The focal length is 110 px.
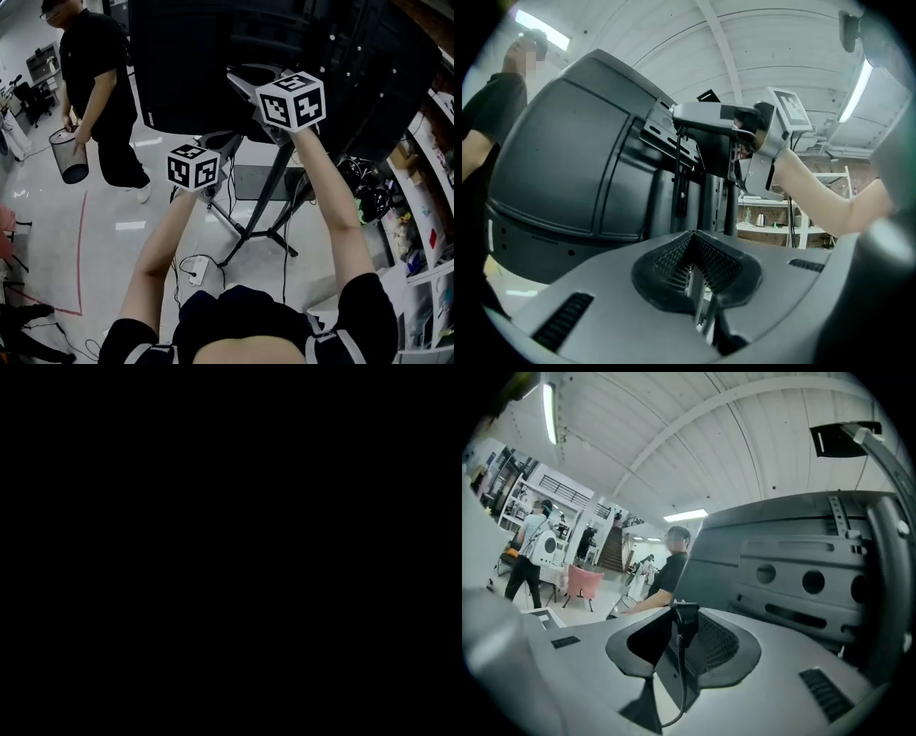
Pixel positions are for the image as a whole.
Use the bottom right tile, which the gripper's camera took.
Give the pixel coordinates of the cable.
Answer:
(683,670)

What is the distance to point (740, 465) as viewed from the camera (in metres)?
1.12

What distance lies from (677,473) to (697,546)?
5.960ft

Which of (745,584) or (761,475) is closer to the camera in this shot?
(745,584)

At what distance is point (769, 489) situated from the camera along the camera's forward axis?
48.71 inches

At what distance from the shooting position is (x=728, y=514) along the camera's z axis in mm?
377

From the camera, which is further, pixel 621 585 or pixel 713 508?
pixel 621 585

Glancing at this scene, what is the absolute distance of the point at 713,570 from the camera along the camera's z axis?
12.12 inches

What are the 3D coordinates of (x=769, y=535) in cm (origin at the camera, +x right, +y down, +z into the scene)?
(19.7, -4.6, 21.7)

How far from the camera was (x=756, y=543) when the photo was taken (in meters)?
0.24

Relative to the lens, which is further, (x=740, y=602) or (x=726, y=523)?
(x=726, y=523)

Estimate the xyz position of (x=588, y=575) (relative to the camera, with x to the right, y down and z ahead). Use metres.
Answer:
(-1.620, 0.344, 1.369)

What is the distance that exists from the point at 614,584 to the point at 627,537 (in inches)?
129.86

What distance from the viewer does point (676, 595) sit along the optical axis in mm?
402

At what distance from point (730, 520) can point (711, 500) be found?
6.456 feet

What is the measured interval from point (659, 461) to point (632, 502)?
205.0 cm

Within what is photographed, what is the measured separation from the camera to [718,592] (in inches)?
10.26

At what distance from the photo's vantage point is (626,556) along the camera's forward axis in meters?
5.31
